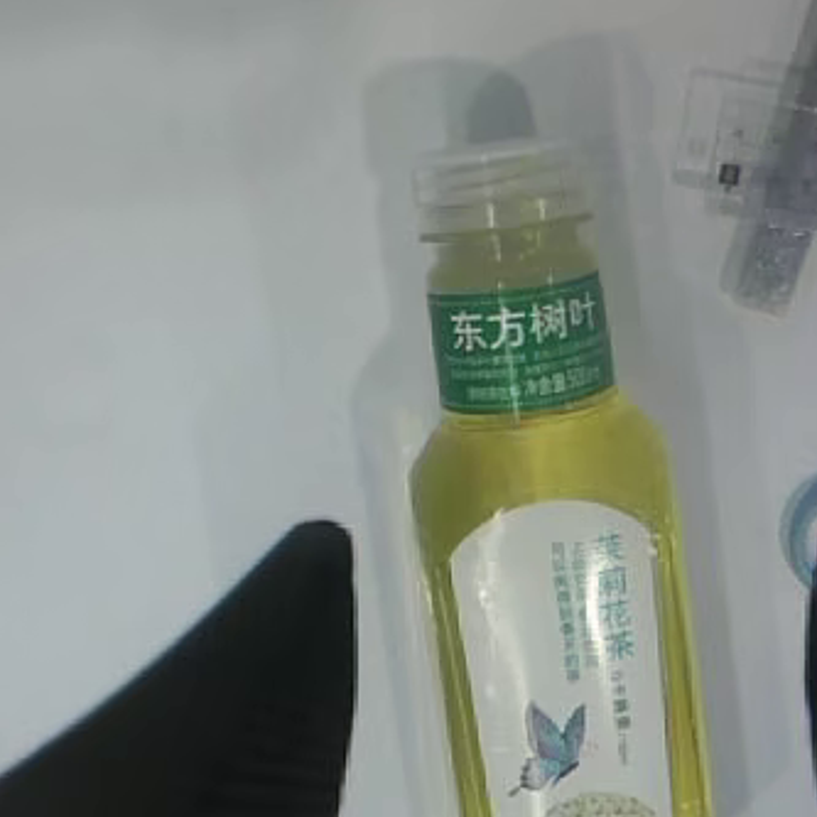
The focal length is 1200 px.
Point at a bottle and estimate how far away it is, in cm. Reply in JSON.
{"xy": [550, 545], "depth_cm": 25.5}
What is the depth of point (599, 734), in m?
0.26
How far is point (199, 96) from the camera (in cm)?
29.5
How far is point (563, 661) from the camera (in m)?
0.26
